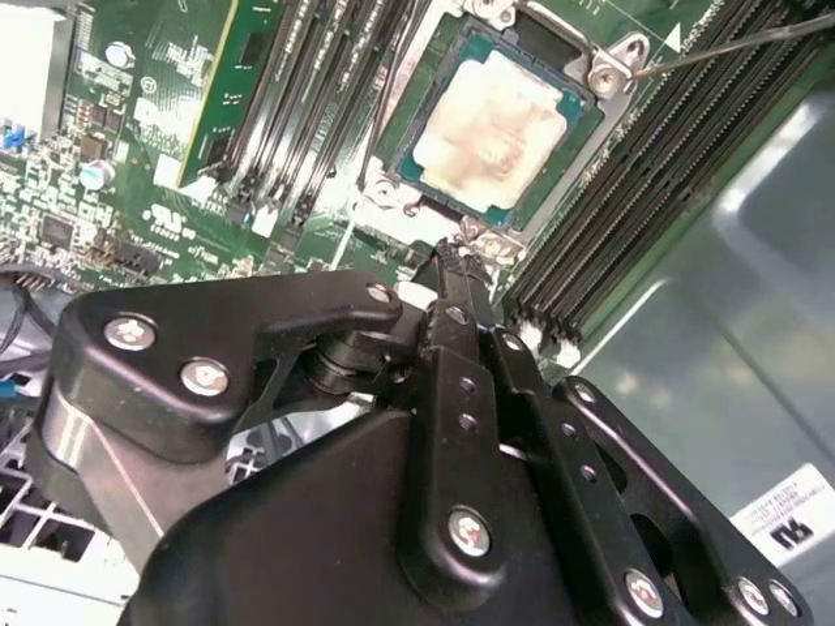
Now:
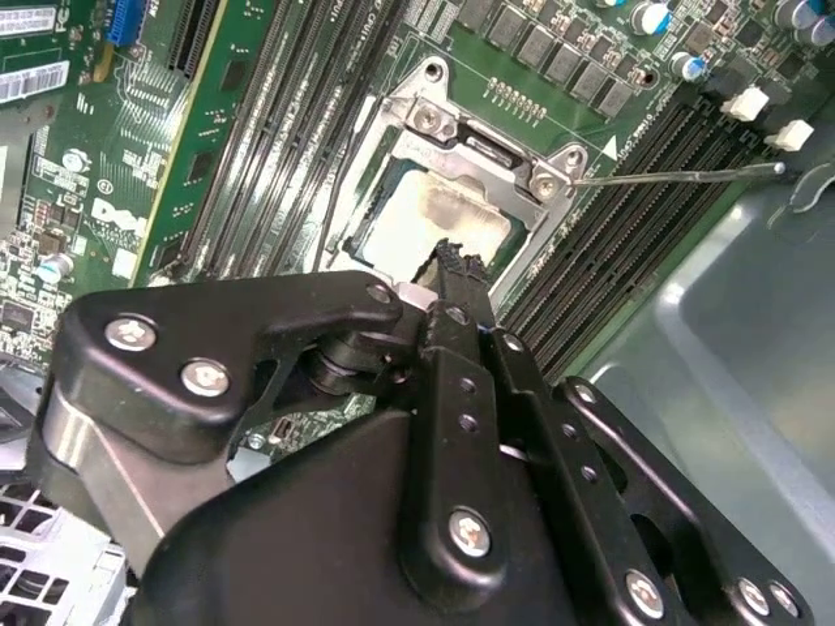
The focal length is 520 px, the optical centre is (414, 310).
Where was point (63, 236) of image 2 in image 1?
[105, 141]
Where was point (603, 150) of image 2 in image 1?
[666, 40]
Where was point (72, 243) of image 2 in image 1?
[113, 149]
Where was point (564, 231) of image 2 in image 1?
[620, 134]
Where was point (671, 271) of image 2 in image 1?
[730, 178]
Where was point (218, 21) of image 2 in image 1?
out of view
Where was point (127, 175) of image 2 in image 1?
[171, 72]
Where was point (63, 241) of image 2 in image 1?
[105, 146]
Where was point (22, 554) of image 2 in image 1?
hidden
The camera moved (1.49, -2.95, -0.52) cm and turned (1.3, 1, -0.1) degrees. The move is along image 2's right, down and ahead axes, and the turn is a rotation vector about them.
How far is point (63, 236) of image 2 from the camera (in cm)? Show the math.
Same point in image 1: (105, 141)
Lens distortion: small
Without the rotation = (105, 141) rotated by (-1.3, -1, 0.1) degrees = (95, 152)
Shift in y = 152 − 236 = -84 px
Pixels from centre = 152 − 310 = -158 px
Depth = (focal length × move down − pixels from centre × move ahead) ÷ shift = (520 × (-2.95) − (-158) × (-0.52)) ÷ (-84) = (-1534 − 82.16) ÷ (-84) = -1616.16 ÷ (-84) = 19.2 cm
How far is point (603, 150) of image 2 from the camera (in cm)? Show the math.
Same point in image 1: (666, 40)
Lens distortion: small
Without the rotation = (666, 40) rotated by (-1.3, -1, 0.1) degrees = (653, 57)
Shift in y = 57 − 150 = -93 px
Pixels from centre = 57 − 310 = -253 px
Depth = (focal length × move down − pixels from centre × move ahead) ÷ shift = (520 × (-2.95) − (-253) × (-0.52)) ÷ (-93) = (-1534 − 131.56) ÷ (-93) = -1665.56 ÷ (-93) = 17.9 cm
